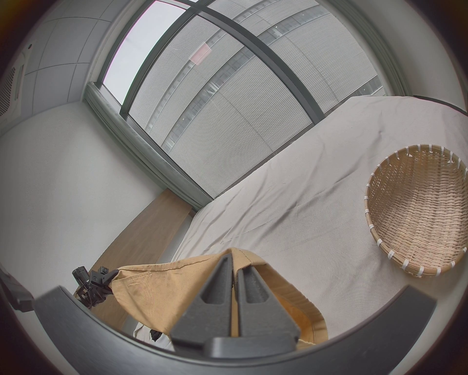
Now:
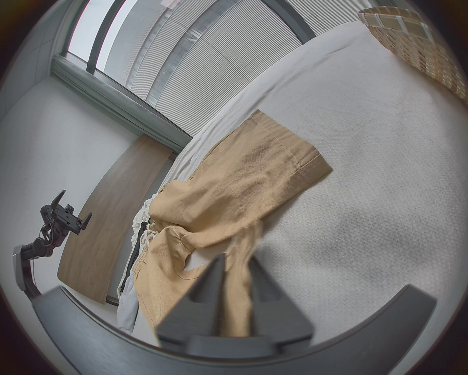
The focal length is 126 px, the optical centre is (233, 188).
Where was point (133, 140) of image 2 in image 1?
[157, 193]
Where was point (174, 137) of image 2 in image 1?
[195, 195]
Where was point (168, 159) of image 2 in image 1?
[188, 215]
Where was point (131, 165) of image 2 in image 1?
[154, 218]
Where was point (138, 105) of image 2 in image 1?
[166, 163]
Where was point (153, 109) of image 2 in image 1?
[178, 167]
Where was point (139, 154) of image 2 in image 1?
[162, 208]
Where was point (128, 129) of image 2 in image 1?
[153, 181]
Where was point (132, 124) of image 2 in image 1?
[158, 178]
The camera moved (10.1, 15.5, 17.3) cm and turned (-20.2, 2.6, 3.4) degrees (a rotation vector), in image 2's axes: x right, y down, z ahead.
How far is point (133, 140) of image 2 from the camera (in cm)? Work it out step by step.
Same point in image 1: (157, 193)
Lens distortion: too large to triangulate
Depth by eye ≈ 106.4 cm
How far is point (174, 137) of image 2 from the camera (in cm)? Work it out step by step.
Same point in image 1: (195, 195)
Lens distortion: too large to triangulate
Depth by eye ≈ 117.3 cm
